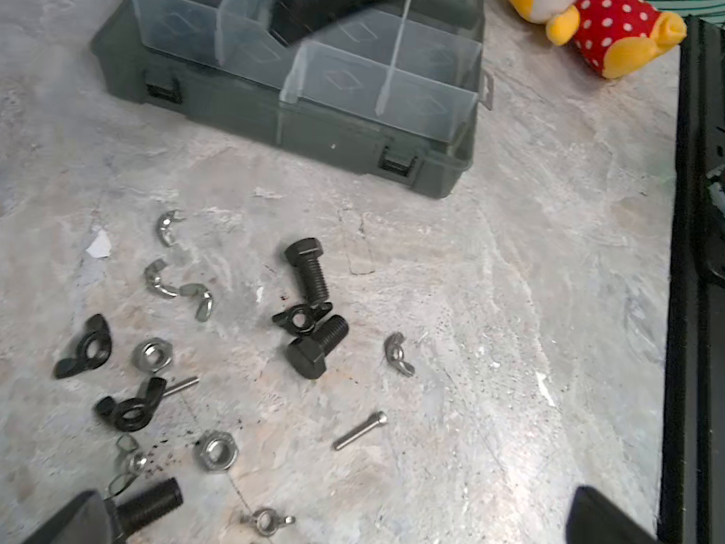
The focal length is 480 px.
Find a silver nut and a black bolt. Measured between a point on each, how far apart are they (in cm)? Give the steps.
Silver nut: at (218, 449), depth ≈ 27.3 cm
Black bolt: at (308, 351), depth ≈ 29.2 cm
Offset in the image plane ≈ 6.9 cm
Depth offset = 29.2 − 27.3 = 1.9 cm
Distance = √(offset in the image plane² + depth offset²) = √(6.9² + 1.9²) = 7.2 cm
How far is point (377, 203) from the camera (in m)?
0.384
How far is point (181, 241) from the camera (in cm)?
33.8
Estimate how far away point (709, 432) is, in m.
0.330
